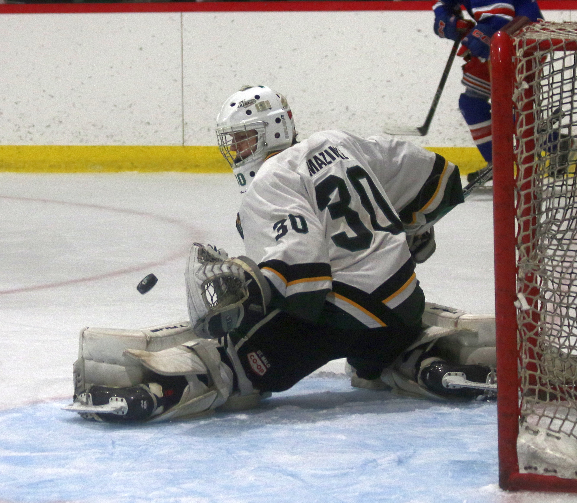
Q1. what depth is the hockey goalie at
A1. 3.7 m

Q2. What distance separates the goalie catching glove near (224, 291) from the camera?
A2. 3.7 m

Q3. Roughly how far is point (24, 407) from the white goalie helmet near (253, 129) in the actual scene?
A3. 1.1 m

Q4. Along the viewing direction, how far away is the goalie skate near (119, 402)?
A4. 3.8 m

Q5. Looking at this photo, what's the depth of the white goalie helmet?
A5. 4.2 m

Q6. Point (432, 366) — depth?
A6. 4.0 m

